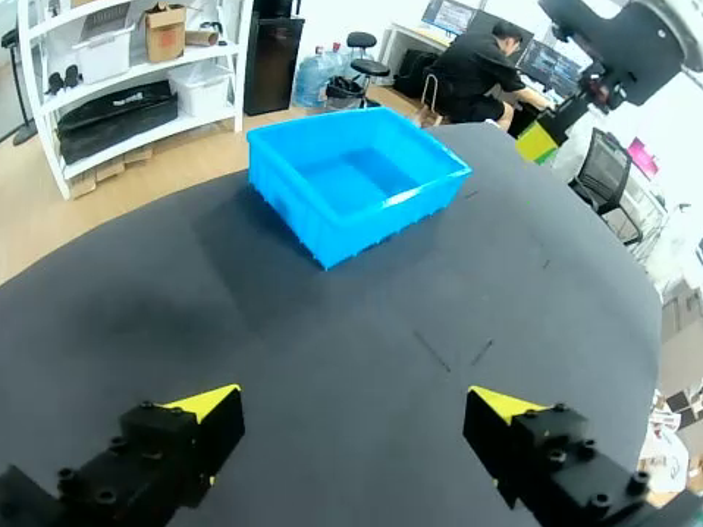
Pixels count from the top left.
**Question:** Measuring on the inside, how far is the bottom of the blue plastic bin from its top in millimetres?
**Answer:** 68

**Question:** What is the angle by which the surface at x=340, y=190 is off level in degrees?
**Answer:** 2

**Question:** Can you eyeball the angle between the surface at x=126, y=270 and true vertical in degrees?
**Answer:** 90

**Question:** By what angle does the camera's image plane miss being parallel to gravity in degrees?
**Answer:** 50

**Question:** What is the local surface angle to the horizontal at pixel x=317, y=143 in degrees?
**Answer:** 85

